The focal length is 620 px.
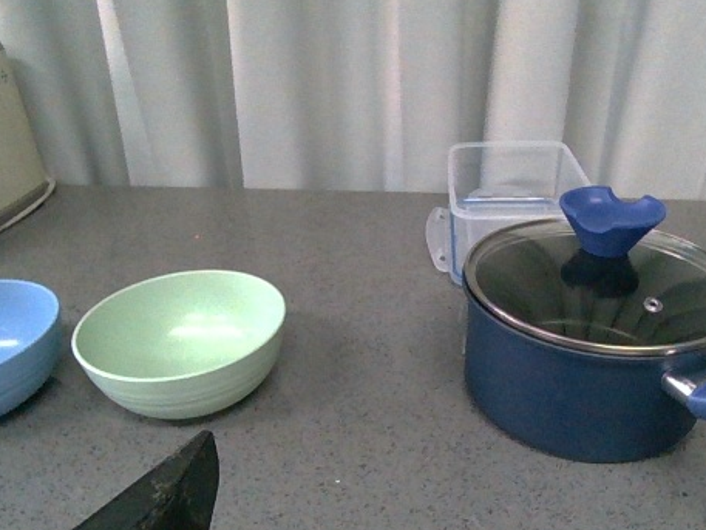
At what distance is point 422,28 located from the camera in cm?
69.1

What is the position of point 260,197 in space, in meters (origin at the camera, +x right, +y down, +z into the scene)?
(-0.113, -0.083, 0.783)

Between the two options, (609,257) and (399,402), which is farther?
(399,402)

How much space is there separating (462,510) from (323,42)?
1.906ft

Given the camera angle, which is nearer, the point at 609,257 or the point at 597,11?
the point at 609,257

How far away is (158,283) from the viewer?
46.6cm

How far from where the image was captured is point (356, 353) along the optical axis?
0.472 meters

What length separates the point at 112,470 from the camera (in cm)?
37.3

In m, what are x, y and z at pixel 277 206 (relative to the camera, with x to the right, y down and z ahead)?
(-0.089, -0.069, 0.754)

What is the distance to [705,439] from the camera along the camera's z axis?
1.198 feet

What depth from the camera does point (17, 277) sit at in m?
0.612

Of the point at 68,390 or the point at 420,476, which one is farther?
the point at 68,390

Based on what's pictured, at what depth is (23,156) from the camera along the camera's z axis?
753 mm

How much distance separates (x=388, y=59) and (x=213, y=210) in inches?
10.57

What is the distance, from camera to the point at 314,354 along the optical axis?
1.550 feet

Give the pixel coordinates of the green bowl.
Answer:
[181,340]

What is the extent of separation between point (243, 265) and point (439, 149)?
29.1 centimetres

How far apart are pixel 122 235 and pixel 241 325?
11.40 inches
